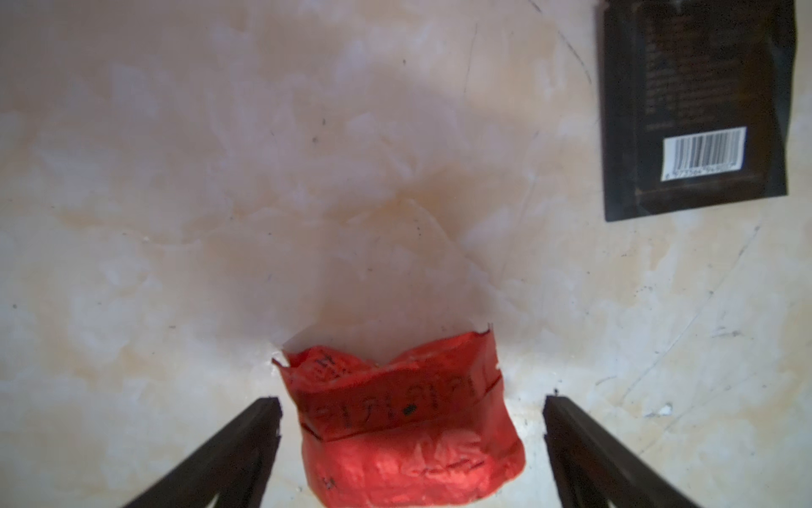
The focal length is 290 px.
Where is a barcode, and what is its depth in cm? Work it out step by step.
Location: (700, 154)
Opposite edges: (700, 133), (707, 174)
Size in pixels = √((707 - 700)² + (174 - 133)²) = 42 px
Actual size ≈ 1.7 cm
Depth = focal length × actual size / size in pixels = 290 × 1.7 / 42 = 11.7 cm
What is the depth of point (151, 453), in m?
0.124
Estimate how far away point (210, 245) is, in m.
0.116
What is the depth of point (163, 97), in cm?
10.9
